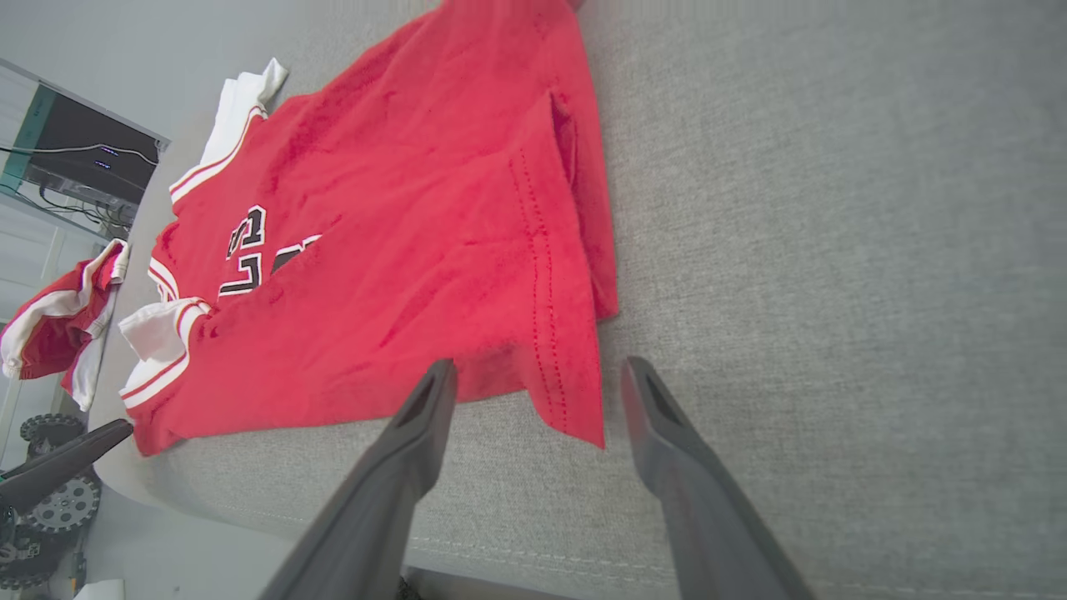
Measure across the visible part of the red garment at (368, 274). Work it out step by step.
Real size ≈ 18.1 cm
Opposite edges: (365, 53), (371, 417)
Size in pixels = √((371 - 365)² + (417 - 53)²) = 364 px
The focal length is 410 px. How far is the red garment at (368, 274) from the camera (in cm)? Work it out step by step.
Depth = focal length × real size / size in pixels = 410 × 18.1 / 364 = 20.4 cm
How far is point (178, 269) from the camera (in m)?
0.323
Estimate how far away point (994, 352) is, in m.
0.087
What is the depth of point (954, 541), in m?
0.088
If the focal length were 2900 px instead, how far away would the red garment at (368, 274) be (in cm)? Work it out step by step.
Depth = focal length × real size / size in pixels = 2900 × 18.1 / 364 = 144.2 cm
